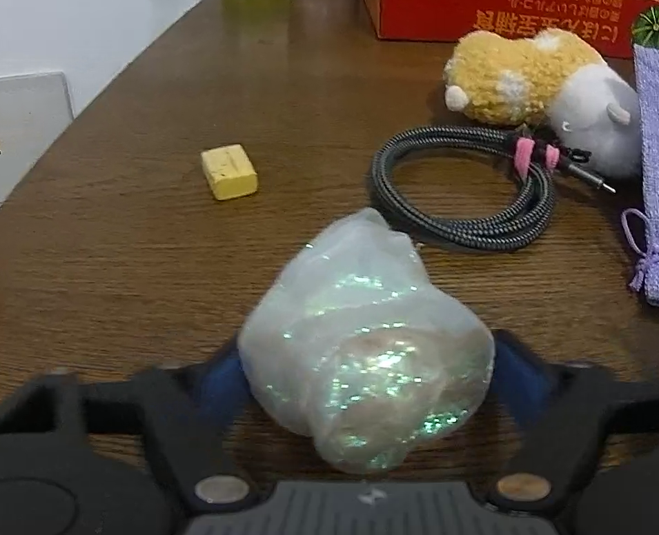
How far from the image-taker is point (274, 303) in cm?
11.9

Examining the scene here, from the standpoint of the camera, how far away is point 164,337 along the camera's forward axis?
7.15 inches

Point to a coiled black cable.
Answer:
[467, 195]

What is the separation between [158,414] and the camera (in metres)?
0.085

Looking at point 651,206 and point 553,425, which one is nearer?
point 553,425

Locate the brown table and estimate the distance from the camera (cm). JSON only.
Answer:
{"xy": [136, 140], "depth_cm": 29.5}

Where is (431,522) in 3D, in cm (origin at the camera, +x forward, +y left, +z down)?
(5.7, -1.2, 3.1)

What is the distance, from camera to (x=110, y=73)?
84.2cm

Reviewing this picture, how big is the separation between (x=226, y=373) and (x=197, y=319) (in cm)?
7.9

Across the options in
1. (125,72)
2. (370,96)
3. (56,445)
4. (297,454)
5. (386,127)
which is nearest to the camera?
(56,445)

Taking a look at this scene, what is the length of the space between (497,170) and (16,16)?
948 mm

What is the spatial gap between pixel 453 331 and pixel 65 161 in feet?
0.851

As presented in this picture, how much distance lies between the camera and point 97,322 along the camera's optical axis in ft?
0.610

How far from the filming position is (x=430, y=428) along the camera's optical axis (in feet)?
0.375

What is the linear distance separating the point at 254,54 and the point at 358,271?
34.8cm

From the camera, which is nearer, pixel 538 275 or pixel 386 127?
pixel 538 275

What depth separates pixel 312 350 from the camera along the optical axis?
0.356 ft

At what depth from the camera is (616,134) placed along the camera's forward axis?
0.229 metres

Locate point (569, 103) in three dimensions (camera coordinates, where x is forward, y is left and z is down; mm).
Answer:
(252, -132, -89)
